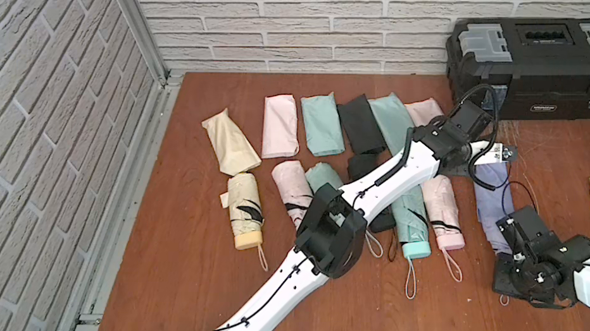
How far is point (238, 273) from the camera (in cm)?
89.4
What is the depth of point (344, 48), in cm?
120.7
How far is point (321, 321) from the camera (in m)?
0.837
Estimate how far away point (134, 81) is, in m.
1.138
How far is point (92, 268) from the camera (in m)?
0.945
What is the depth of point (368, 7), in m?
1.118
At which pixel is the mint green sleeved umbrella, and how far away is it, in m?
(321, 120), 1.117 m
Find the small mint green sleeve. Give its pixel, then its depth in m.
(396, 122), 1.121 m
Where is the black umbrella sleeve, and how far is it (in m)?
(361, 130), 1.098 m
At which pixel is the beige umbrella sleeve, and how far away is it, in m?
(233, 152), 1.040 m
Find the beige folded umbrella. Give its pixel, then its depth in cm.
(241, 199), 94.7 cm
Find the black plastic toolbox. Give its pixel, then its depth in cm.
(568, 68), 102.0 cm
